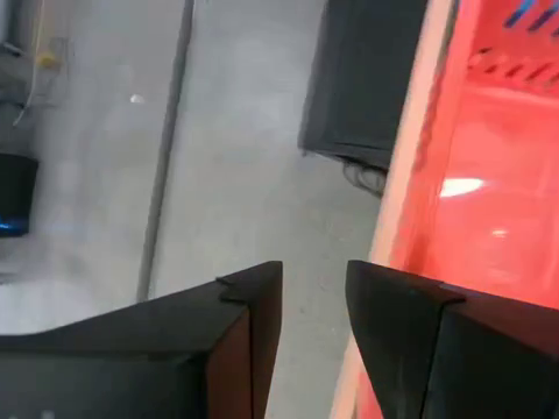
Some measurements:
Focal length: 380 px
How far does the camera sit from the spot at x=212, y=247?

128 centimeters

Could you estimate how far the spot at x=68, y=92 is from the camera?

172 centimeters

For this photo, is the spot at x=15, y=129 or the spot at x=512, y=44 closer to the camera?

The spot at x=512, y=44

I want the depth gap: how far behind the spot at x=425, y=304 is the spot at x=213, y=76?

121 centimeters

